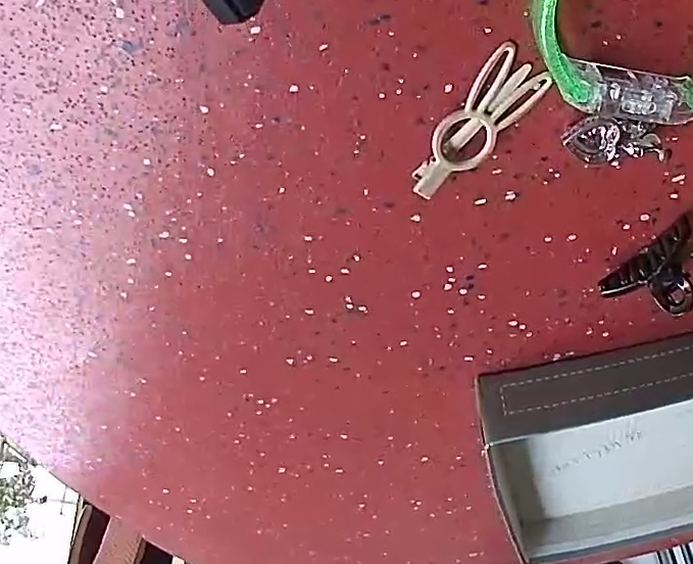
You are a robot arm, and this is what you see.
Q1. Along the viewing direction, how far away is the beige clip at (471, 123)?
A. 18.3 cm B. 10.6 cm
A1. A

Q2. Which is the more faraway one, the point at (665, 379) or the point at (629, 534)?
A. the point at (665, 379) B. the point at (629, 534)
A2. B

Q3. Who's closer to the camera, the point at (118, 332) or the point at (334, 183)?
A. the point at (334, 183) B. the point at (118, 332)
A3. A

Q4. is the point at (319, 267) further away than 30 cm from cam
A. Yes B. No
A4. B

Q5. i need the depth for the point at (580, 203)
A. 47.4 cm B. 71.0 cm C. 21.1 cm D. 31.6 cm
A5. C

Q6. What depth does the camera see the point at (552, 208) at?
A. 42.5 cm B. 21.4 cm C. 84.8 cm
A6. B

